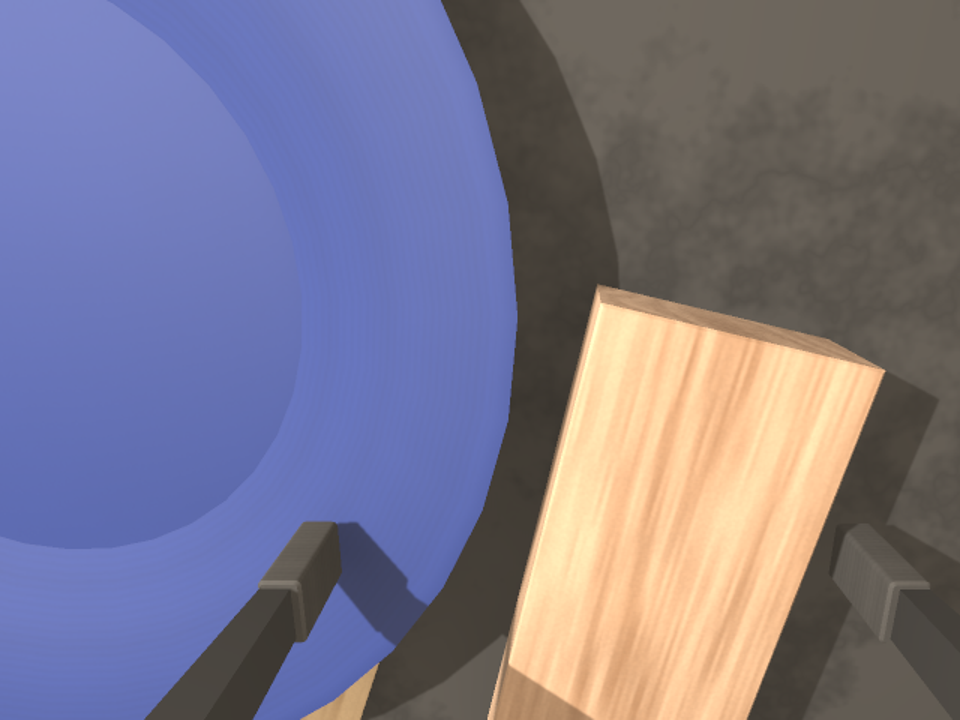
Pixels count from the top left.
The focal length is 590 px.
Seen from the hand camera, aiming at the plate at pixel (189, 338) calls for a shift up.
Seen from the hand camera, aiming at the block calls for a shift up.
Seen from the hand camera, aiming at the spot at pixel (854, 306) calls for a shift up.
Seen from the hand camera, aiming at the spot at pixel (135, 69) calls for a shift up.
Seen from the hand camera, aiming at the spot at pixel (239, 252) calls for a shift up.
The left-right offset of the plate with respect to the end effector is 0.08 m left.
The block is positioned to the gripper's right.
